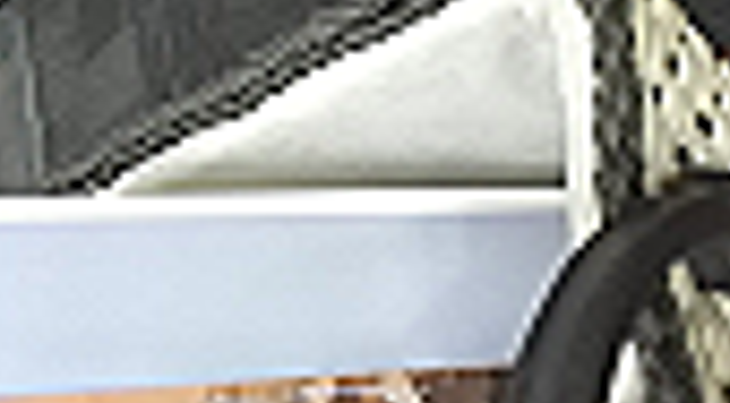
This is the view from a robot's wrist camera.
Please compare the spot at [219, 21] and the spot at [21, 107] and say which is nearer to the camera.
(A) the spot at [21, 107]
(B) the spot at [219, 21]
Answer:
(B)
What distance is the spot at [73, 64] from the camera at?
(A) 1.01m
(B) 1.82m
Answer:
(B)
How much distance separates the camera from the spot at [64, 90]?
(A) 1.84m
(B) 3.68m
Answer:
(A)
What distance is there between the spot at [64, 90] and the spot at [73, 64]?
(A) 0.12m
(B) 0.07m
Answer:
(B)
